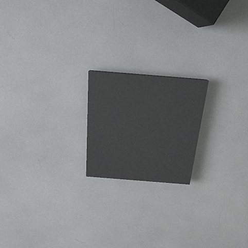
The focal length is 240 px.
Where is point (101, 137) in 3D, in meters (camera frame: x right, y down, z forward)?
(-0.016, 0.010, 0.177)

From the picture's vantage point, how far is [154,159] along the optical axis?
18.1 centimetres

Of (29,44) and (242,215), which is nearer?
(29,44)

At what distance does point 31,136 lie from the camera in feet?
0.607

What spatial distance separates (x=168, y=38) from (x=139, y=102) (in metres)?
0.046

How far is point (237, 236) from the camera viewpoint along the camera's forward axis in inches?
8.22

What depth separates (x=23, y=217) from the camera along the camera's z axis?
0.690ft

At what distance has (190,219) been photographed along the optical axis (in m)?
0.205

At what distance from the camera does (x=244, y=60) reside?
161 mm

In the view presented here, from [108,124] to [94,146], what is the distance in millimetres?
19

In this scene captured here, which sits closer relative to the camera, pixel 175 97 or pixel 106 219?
pixel 175 97

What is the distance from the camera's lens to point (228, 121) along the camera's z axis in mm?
175

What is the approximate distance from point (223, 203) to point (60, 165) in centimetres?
13.6

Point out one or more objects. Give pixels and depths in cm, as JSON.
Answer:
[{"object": "tile", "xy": [143, 126], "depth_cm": 17.3}]

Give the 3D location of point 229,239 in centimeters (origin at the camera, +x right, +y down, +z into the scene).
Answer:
(9.1, 10.0, 21.0)

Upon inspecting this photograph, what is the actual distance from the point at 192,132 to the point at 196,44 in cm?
5.9

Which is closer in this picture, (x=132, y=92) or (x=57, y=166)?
(x=132, y=92)

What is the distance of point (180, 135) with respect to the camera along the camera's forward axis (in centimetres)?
17.4
